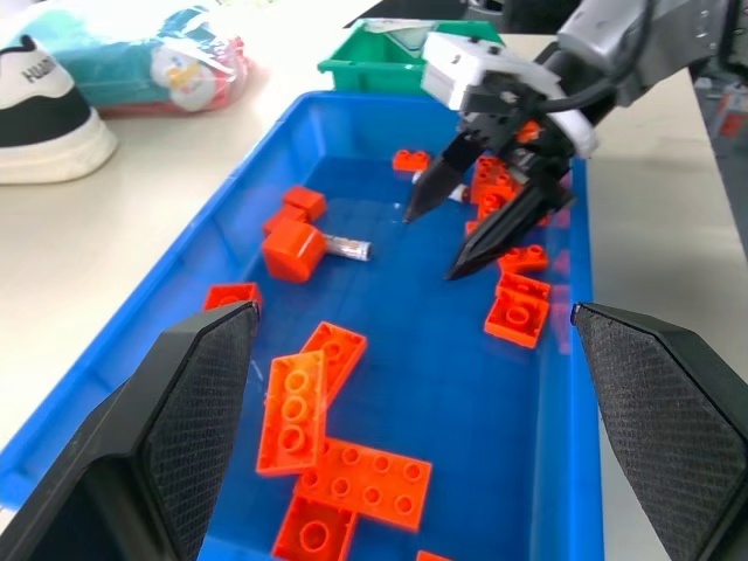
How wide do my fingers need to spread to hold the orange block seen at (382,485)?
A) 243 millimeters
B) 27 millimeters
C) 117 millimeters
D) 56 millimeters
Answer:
B)
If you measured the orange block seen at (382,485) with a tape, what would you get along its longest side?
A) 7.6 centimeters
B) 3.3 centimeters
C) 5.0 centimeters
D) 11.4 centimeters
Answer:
C)
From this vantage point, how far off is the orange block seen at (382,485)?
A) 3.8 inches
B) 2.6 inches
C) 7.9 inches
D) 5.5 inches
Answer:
C)
